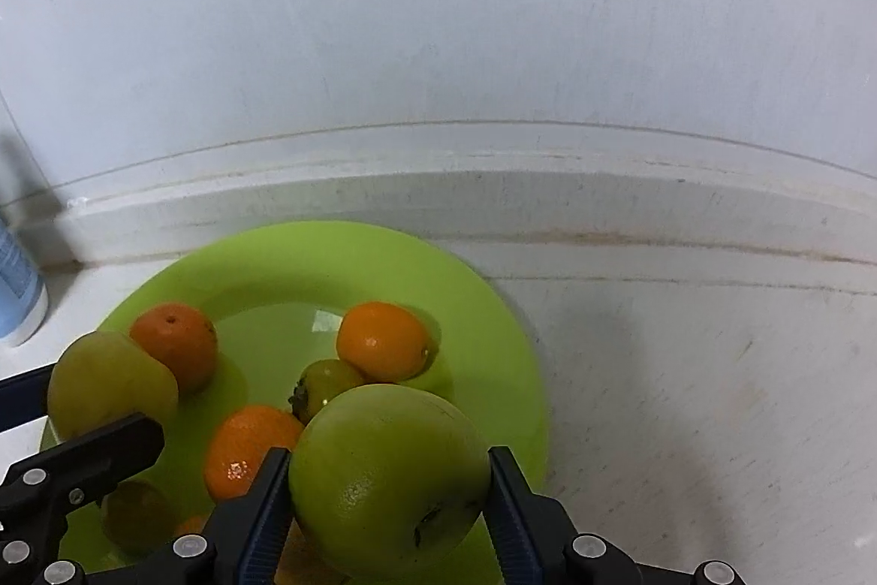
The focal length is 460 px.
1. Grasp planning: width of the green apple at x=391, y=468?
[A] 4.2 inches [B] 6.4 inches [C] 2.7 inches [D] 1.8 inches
D
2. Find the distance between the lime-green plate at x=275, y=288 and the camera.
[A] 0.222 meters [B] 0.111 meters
A
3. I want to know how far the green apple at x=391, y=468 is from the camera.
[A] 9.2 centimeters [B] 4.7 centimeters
A
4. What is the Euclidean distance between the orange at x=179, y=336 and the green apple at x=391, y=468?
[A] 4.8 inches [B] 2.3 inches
A
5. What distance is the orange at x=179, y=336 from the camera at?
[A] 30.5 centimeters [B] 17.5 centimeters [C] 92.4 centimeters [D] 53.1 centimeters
B
